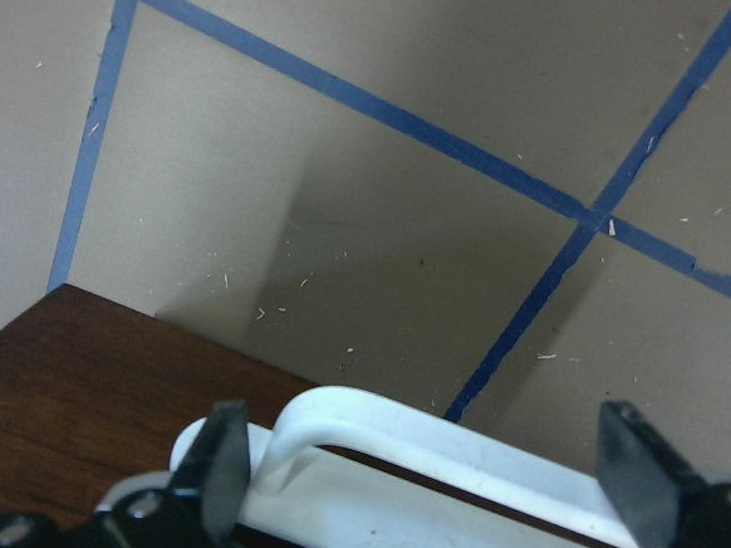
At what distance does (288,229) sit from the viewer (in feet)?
1.000

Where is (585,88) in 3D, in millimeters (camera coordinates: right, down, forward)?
(97, -81, 254)

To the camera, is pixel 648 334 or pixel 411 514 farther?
pixel 648 334

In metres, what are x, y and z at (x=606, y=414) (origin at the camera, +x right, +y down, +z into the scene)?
(0.056, 0.033, 0.136)

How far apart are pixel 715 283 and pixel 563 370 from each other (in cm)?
8.7

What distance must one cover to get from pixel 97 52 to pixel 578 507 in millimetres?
278

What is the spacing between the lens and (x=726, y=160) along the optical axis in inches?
10.14

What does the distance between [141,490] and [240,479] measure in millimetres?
38

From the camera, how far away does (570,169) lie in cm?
27.0

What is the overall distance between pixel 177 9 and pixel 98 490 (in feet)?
0.669

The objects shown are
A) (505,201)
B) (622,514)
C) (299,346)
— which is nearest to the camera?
(622,514)

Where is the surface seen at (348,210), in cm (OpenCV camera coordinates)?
(-0.8, -3.2, 29.5)

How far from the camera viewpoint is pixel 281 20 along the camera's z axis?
0.261 meters

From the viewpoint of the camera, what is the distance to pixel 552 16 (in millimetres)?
244

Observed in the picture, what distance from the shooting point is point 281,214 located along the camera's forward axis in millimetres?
302

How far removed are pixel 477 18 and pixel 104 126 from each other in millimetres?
188

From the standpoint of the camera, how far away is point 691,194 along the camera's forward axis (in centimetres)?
26.6

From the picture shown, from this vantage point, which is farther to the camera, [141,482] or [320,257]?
[320,257]

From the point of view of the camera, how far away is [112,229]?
0.321 meters

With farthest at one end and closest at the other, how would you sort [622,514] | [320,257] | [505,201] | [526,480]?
[320,257] → [505,201] → [526,480] → [622,514]

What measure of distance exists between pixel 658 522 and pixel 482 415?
23.1 centimetres

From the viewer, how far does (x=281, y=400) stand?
305 millimetres
